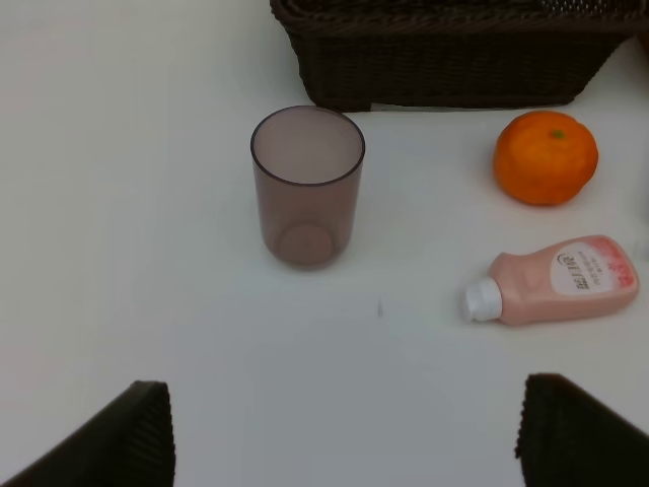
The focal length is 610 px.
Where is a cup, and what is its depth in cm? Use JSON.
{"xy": [306, 185], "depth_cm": 35.7}
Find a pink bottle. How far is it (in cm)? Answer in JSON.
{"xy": [563, 283], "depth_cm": 40.3}
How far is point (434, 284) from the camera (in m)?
0.438
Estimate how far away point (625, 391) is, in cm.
39.1
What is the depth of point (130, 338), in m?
0.409
